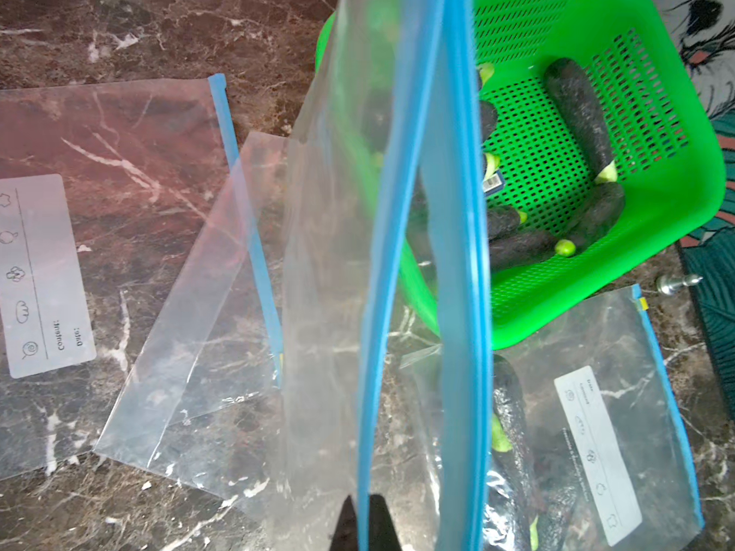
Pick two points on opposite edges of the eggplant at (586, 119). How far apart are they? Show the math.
Actual size ≈ 13.9 cm
Edge pixels: (554, 61), (617, 174)
Size in the image = √((617 - 554)² + (174 - 61)²) = 129 px
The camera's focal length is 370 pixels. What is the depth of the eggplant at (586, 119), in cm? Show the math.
Depth = focal length · actual size / size in the image = 370 · 13.9 / 129 = 39.9 cm
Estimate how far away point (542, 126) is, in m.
0.429
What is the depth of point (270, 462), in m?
0.297
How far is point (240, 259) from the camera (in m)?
0.314
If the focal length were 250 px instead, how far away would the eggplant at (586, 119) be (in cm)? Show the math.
Depth = focal length · actual size / size in the image = 250 · 13.9 / 129 = 26.9 cm
